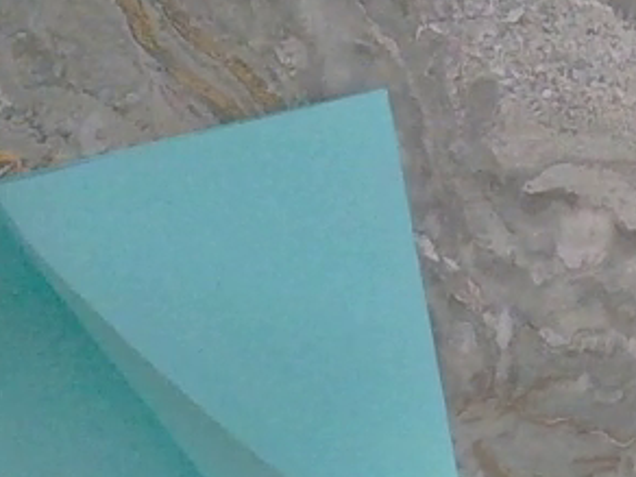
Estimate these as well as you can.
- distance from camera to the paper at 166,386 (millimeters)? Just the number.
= 142
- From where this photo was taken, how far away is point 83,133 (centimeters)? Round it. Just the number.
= 14
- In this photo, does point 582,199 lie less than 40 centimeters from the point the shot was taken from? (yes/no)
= yes
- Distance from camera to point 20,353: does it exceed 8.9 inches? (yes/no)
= no
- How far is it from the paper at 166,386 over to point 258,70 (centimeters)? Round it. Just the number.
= 6
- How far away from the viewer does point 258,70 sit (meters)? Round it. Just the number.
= 0.15
